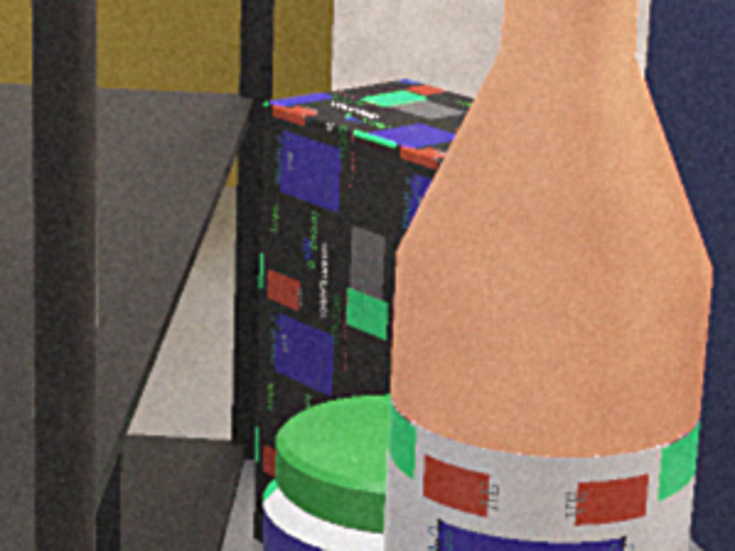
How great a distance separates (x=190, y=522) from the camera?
0.86m

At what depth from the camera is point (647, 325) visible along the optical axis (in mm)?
550

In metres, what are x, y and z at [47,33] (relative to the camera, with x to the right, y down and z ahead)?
(-0.061, -0.047, 0.454)

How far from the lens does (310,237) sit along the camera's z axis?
80.7cm

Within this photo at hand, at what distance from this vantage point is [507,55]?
55.7 centimetres

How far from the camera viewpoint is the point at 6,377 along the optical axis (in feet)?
1.97

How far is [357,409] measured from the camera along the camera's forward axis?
68.9 centimetres

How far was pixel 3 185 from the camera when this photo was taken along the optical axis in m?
0.77

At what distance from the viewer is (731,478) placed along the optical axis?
51.85 inches

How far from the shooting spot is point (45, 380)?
0.48 m
